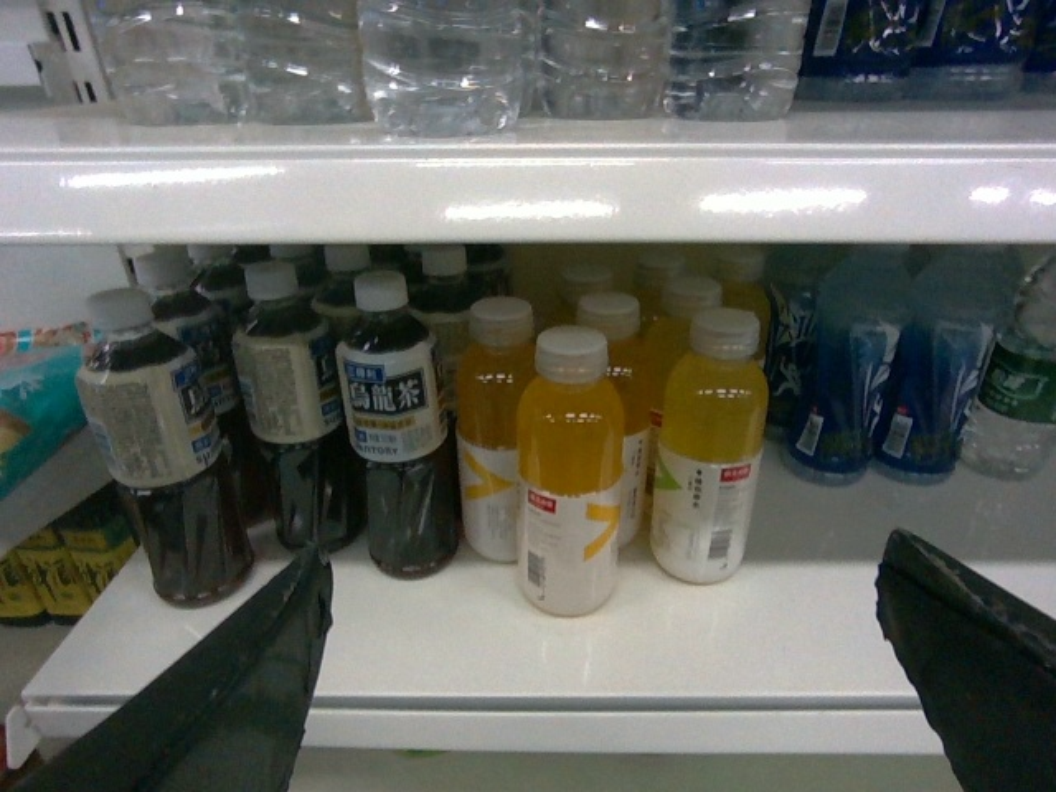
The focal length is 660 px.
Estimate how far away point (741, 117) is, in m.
0.30
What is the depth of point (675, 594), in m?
0.45
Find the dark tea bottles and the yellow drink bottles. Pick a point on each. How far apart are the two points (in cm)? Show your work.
Dark tea bottles: at (388, 429), depth: about 39.8 cm
Yellow drink bottles: at (570, 471), depth: about 37.2 cm
Difference across the image: about 11.0 cm
Depth difference = 39.8 - 37.2 = 2.6 cm
Distance = sqrt(difference across the image^2 + depth difference^2) = sqrt(11.0^2 + 2.6^2) = 11.3 cm
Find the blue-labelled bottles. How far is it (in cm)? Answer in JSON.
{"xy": [842, 388], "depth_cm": 52.0}
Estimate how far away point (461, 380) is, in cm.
42.2
